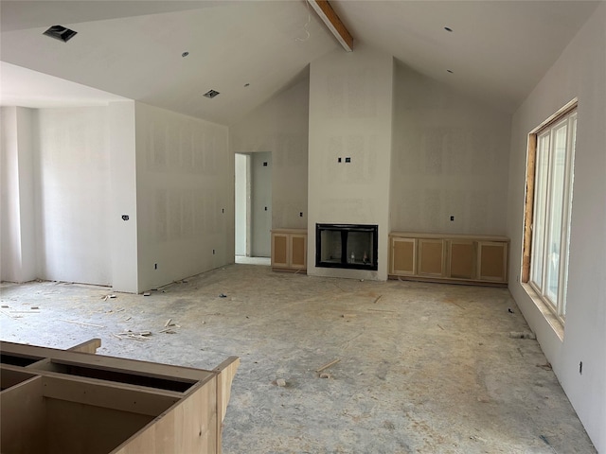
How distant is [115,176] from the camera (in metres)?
6.41

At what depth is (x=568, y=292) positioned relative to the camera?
3414mm

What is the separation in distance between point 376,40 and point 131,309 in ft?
17.9

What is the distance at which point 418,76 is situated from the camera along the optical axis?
26.3 ft

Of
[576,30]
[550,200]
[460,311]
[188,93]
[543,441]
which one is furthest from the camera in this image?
[188,93]

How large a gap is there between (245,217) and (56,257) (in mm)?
4104

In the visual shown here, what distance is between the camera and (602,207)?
2.73 m

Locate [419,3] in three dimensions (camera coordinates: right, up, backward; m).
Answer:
(1.18, 2.26, -4.38)

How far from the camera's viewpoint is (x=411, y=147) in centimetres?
812

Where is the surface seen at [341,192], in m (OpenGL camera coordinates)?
(0.69, 0.62, -7.84)

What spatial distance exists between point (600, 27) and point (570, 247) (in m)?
1.60

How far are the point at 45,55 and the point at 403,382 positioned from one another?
4739 millimetres

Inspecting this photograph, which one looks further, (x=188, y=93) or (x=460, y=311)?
(x=188, y=93)

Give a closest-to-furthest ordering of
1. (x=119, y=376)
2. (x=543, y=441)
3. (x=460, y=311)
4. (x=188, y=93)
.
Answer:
(x=119, y=376)
(x=543, y=441)
(x=460, y=311)
(x=188, y=93)

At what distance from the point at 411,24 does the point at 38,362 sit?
5228mm

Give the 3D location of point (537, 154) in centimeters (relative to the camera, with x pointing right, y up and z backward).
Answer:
(301, 93, -557)

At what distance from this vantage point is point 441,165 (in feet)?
26.2

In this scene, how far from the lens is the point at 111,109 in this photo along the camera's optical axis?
6.35 m

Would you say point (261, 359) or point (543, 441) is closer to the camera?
point (543, 441)

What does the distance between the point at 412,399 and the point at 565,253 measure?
1.94m

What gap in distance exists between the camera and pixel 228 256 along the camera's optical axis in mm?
9219

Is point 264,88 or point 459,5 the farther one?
point 264,88

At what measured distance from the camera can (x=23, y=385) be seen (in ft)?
4.60
